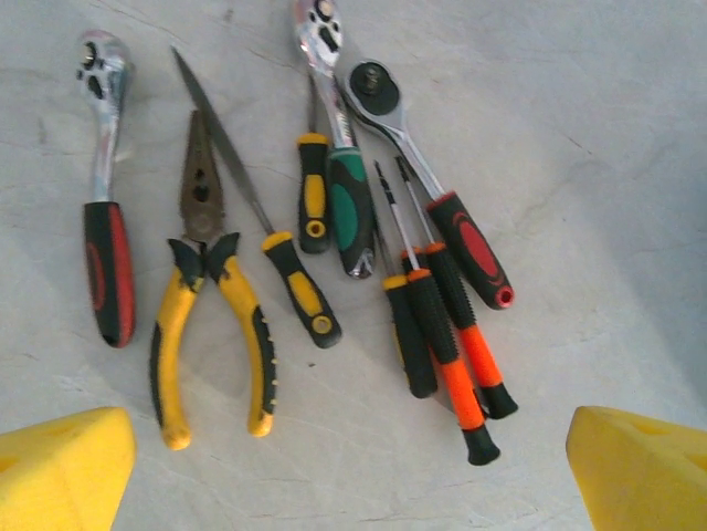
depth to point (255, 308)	20.5 centimetres
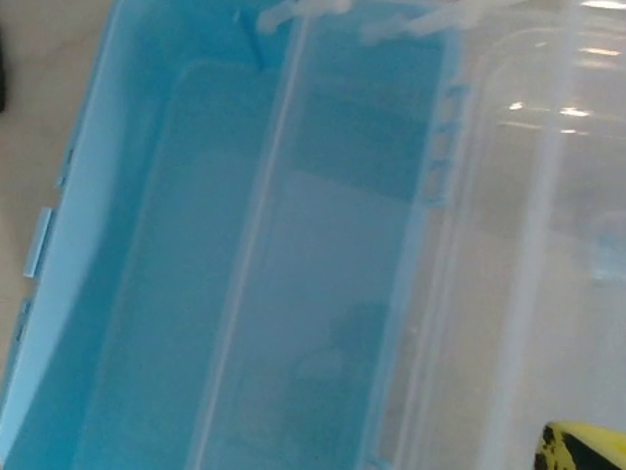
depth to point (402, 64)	22.3 centimetres
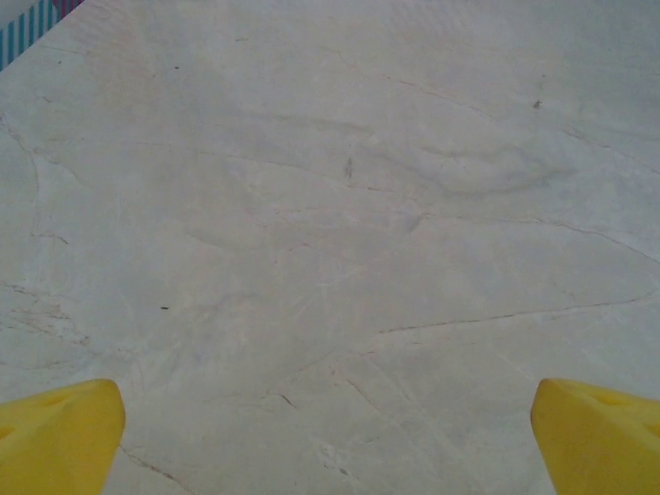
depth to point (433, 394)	13.4 centimetres
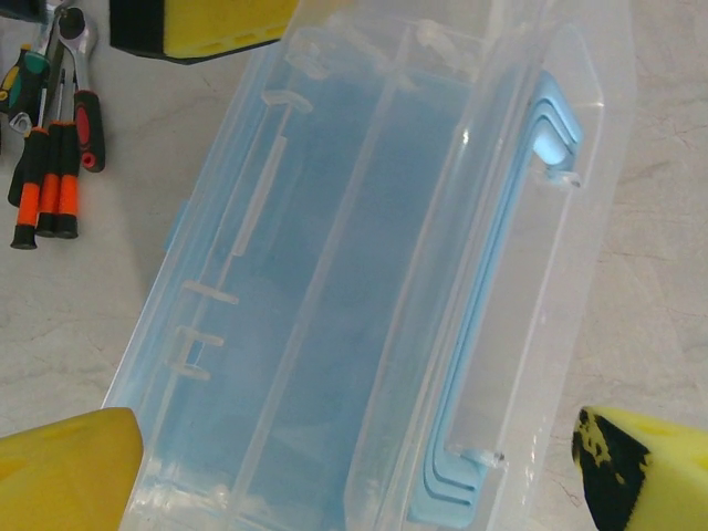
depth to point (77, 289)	32.5 centimetres
